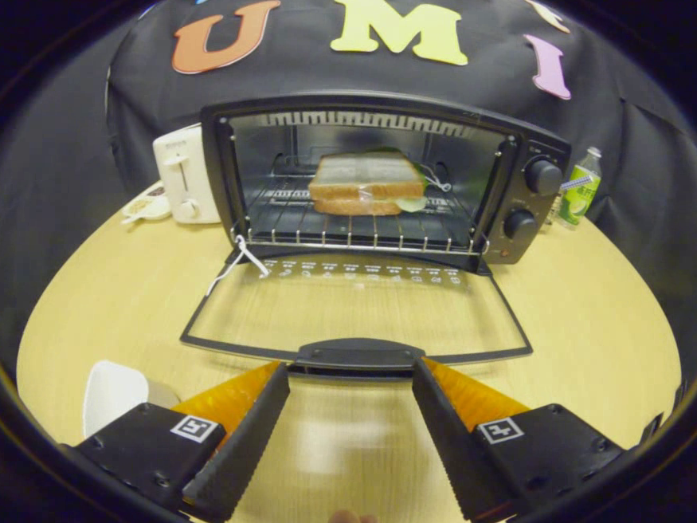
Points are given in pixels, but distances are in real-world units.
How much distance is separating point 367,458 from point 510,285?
9.86 inches

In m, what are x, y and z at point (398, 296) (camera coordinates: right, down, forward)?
(0.048, 0.039, 0.241)

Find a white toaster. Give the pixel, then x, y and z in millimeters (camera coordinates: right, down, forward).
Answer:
(185, 174), at (-200, -122, 249)

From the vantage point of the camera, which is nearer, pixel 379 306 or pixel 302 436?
pixel 302 436

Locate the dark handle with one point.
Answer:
(355,353)

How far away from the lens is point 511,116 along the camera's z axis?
1.518 feet

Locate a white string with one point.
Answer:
[256, 261]

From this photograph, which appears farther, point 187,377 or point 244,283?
point 244,283

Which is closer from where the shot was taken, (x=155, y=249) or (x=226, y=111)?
(x=226, y=111)

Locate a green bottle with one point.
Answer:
(583, 193)

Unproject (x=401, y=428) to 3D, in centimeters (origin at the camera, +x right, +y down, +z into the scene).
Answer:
(3.6, 13.2, 13.7)

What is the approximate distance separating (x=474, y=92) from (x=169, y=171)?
0.670 metres

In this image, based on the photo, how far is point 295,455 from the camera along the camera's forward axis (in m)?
0.115

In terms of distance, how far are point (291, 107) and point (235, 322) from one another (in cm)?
20.4

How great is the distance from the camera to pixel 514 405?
0.076 meters

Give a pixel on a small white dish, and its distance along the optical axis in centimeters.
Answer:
(148, 207), 32.6 centimeters

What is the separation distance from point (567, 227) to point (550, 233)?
0.080 m

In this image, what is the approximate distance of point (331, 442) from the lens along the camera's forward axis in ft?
0.414

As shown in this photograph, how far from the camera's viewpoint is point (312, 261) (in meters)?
0.272

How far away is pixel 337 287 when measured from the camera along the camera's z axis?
24.5cm

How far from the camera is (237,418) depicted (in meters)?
0.078

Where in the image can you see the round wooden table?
(588, 328)

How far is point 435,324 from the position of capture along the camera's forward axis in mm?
217
